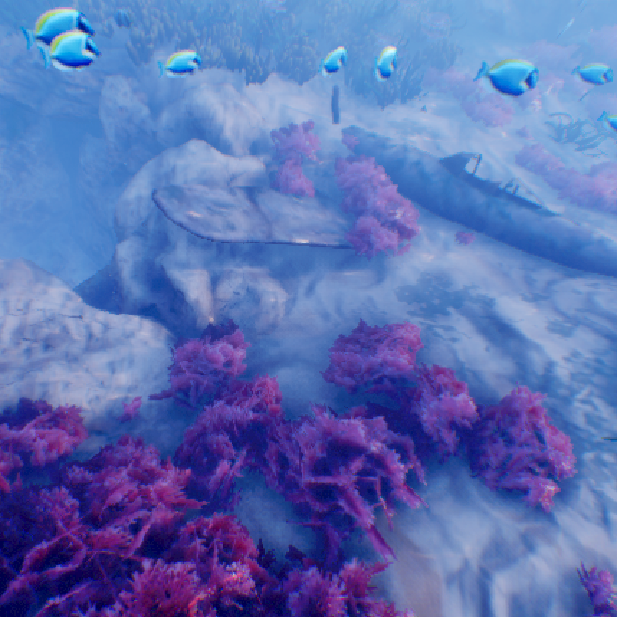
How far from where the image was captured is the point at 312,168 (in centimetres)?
1126

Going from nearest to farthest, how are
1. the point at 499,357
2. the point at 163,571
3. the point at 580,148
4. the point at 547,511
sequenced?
the point at 163,571 < the point at 547,511 < the point at 499,357 < the point at 580,148

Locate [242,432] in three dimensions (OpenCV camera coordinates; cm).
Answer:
(-88, 160, 586)

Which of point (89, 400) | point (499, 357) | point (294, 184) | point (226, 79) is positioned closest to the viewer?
point (89, 400)

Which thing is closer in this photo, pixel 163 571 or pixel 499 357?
pixel 163 571

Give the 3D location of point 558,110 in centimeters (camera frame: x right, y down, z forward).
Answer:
(816, -659, 1661)

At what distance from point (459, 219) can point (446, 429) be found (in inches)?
241

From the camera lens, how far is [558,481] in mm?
5448

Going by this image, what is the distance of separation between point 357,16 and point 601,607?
56.1 feet

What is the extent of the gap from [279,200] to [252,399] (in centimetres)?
486

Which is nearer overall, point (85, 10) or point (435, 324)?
point (435, 324)

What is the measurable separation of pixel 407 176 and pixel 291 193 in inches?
117

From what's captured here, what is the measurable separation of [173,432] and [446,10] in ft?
61.4

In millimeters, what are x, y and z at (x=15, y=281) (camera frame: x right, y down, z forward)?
(-5212, -483, 7565)

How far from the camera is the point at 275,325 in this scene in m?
8.10

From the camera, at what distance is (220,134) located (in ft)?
35.8

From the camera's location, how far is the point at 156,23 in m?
12.1

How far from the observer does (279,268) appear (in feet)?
30.5

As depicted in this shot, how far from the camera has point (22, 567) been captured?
3.68 meters

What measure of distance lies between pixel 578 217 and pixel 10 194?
1526cm

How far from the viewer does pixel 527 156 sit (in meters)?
13.8

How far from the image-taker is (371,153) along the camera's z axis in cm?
1180

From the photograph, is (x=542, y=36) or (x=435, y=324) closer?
(x=435, y=324)
